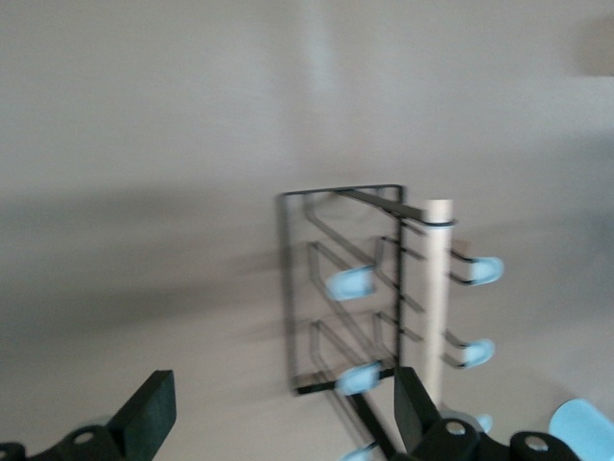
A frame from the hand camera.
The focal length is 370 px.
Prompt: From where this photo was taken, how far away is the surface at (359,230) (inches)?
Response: 16

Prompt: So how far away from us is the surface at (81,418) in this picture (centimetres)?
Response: 37

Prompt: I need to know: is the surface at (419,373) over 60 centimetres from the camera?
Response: no

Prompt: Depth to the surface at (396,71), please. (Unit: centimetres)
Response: 37

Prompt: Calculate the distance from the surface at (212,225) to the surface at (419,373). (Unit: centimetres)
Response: 31

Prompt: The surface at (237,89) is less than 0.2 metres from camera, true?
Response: no

